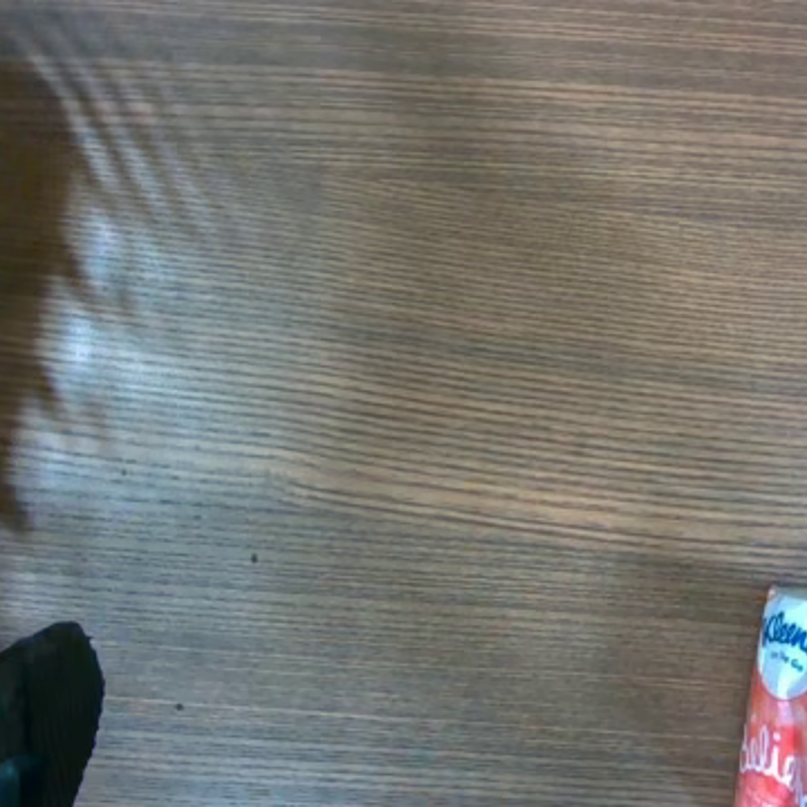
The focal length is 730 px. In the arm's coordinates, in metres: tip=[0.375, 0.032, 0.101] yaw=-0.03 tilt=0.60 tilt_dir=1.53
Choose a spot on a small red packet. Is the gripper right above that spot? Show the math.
Small red packet: at (785, 758)
Going straight down, the gripper lands at: (460, 581)
Offset right in the picture ≈ 0.079 m
Offset up in the picture ≈ -0.039 m
Picture right, in the arm's axes = (cos(yaw), sin(yaw)) = (cos(-0.03), sin(-0.03)) = (1.000, -0.030)
Picture up, in the arm's axes = (-sin(yaw), cos(yaw)) = (0.030, 1.000)
Move = offset right × picture right + offset up × picture up = 0.079 × (1.000, -0.030) + (-0.039) × (0.030, 1.000) = (0.078, -0.041) m
New position = tip + move = (0.375, 0.032) + (0.078, -0.041) = (0.453, -0.009) m
Distance to move = √(0.078² + (-0.041)²) = 0.088 m
Lined up (within 0.02 m)? 0.088 ≥ 0.02, so no
